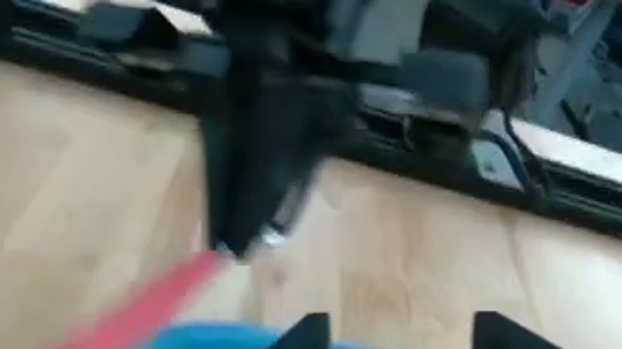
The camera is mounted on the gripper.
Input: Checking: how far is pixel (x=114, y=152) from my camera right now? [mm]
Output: 412 mm.
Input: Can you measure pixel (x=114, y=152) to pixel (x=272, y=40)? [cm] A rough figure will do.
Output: 21 cm.
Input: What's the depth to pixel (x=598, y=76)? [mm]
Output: 3082 mm.
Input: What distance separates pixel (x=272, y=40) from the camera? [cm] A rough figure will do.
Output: 24 cm.
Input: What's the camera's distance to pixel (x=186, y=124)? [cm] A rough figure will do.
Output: 46 cm.
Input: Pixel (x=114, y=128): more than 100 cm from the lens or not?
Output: No.
